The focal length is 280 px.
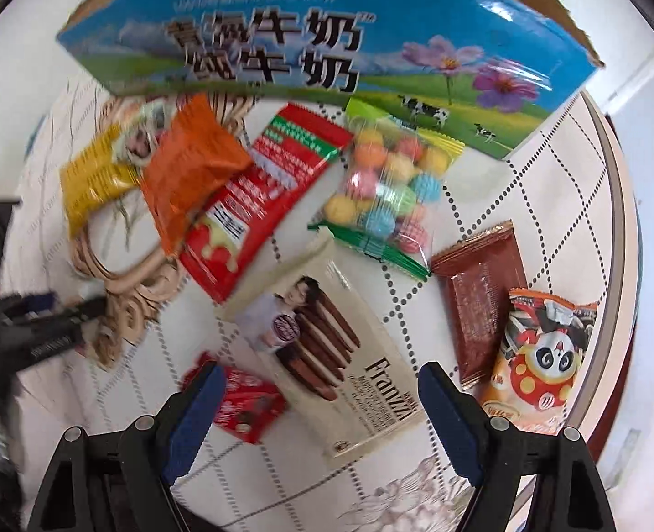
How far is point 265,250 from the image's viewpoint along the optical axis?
16.3 centimetres

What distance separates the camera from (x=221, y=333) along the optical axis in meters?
0.169

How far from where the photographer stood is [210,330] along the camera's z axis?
6.67 inches

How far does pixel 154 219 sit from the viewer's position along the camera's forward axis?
176mm

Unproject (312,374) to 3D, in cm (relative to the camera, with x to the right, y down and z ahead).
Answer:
(-0.7, 5.5, 13.6)

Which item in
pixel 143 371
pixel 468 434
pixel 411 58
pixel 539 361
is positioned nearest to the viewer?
pixel 468 434

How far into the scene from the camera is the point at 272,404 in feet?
0.490

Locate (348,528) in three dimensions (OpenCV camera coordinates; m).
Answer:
(0.017, 0.197, 0.143)

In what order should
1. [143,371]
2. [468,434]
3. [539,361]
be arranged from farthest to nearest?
[143,371], [539,361], [468,434]

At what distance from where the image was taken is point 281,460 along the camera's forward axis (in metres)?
0.154

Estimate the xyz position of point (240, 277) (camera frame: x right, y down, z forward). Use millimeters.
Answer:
(-51, 7, 163)

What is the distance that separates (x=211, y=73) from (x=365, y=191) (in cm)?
13.9

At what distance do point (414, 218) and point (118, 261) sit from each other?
0.219 metres

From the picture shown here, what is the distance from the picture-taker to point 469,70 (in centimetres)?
10.1

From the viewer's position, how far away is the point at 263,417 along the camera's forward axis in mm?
147

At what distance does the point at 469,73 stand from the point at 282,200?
126 mm

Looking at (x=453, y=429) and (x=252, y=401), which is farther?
(x=252, y=401)

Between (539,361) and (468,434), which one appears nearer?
(468,434)

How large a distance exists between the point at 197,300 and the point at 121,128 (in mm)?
186

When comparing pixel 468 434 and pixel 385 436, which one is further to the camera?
pixel 385 436

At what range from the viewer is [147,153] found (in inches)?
7.01

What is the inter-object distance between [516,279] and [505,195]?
0.053 metres
